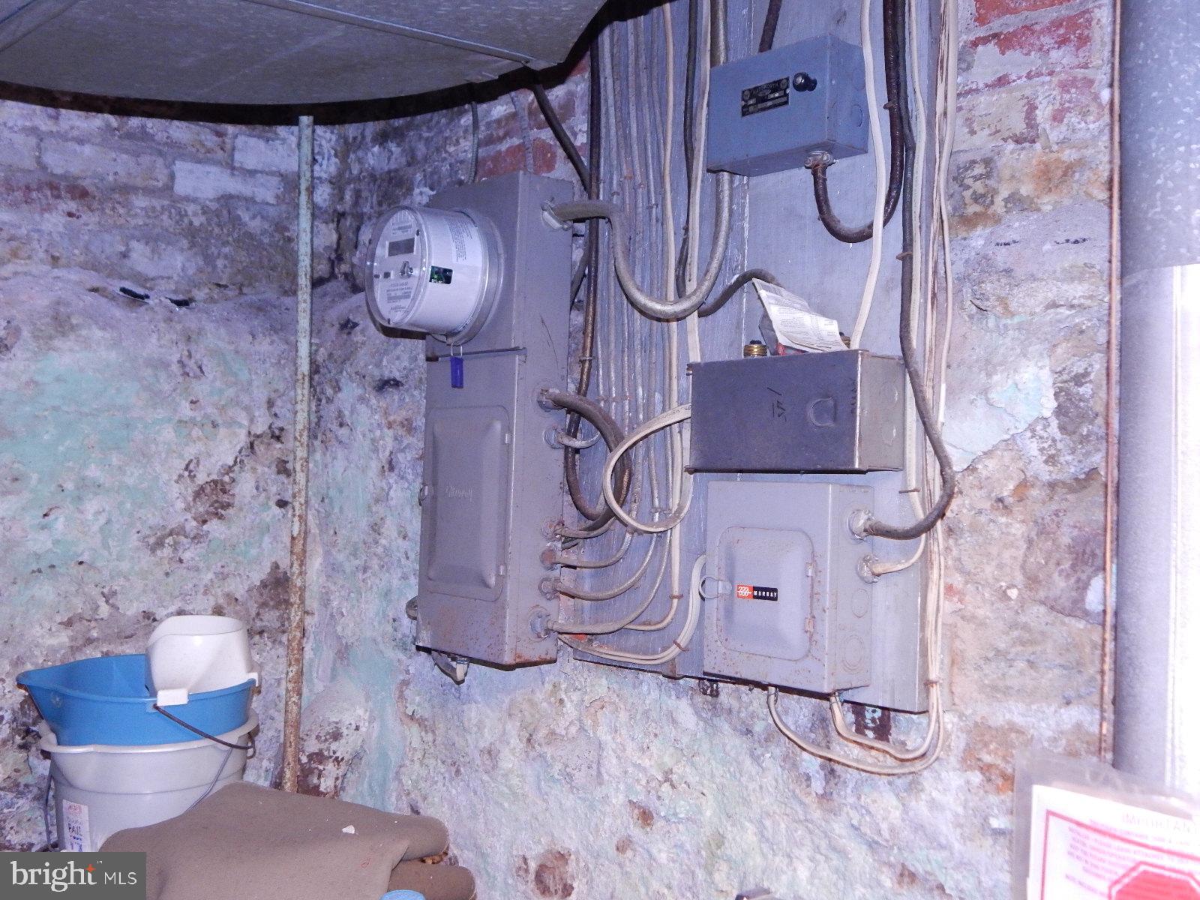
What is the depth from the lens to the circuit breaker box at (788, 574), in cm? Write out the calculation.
Opposite edges: (788, 482), (788, 688)
Real size across the view: about 23.4 cm
Size in pixels = 688 - 482 = 206 px
Focal length: about 1320 px
Distance from the camera = focal length * real size / size in pixels = 1320 * 23.4 / 206 = 149.9 cm
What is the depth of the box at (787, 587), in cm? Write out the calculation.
Opposite edges: (786, 481), (786, 687)
Real size across the view: about 23.5 cm
Size in pixels = 687 - 481 = 206 px
Distance from the camera = focal length * real size / size in pixels = 1320 * 23.5 / 206 = 150.6 cm
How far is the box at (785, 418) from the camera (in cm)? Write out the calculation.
Opposite edges: (692, 410), (904, 410)
Real size across the view: about 24.7 cm
Size in pixels = 904 - 692 = 212 px
Distance from the camera = focal length * real size / size in pixels = 1320 * 24.7 / 212 = 153.8 cm
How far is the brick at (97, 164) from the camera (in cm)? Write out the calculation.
Opposite edges: (41, 154), (170, 174)
Real size across the view: about 22.5 cm
Size in pixels = sqrt((170 - 41)^2 + (174 - 154)^2) = 131 px
Distance from the camera = focal length * real size / size in pixels = 1320 * 22.5 / 131 = 226.7 cm
